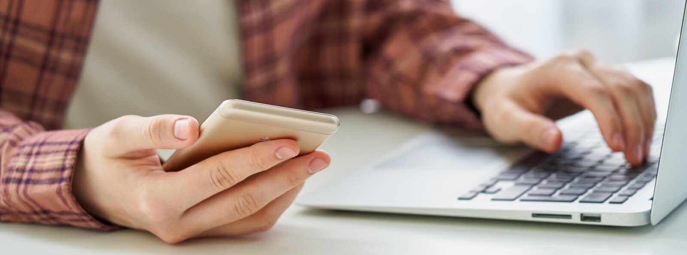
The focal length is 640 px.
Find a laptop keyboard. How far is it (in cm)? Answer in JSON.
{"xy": [573, 173], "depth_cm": 46.1}
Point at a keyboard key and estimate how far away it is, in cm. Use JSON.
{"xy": [550, 198], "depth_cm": 40.3}
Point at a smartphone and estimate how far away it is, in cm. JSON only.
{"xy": [253, 131], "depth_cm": 34.1}
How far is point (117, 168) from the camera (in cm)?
38.3
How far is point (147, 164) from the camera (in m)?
0.39
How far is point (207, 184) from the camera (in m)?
0.36
